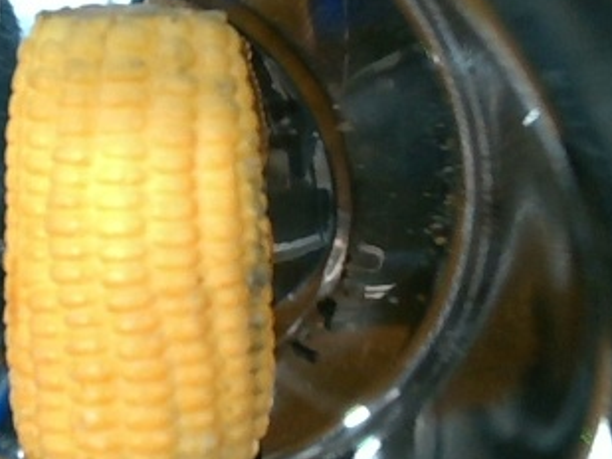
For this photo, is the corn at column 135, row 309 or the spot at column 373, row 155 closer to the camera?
the corn at column 135, row 309

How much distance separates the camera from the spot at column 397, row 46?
19.1 centimeters

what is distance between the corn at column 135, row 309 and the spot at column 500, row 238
11.2 centimeters

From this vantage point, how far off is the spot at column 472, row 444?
20.7 centimeters

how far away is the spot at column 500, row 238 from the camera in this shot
19.8 centimeters

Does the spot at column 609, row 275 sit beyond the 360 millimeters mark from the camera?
no

